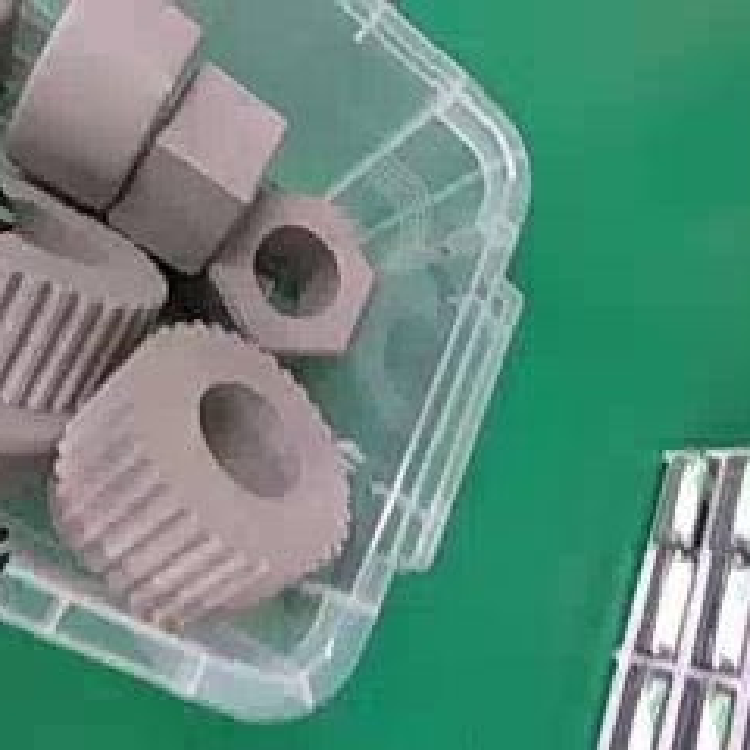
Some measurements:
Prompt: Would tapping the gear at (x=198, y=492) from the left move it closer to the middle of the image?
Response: yes

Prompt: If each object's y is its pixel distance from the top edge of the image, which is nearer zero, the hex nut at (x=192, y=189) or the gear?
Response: the hex nut

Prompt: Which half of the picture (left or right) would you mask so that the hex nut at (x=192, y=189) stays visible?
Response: right

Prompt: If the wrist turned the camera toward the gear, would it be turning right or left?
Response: left

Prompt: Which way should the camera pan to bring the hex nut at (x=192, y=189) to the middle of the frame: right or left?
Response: left

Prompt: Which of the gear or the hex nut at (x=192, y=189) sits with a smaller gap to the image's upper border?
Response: the hex nut

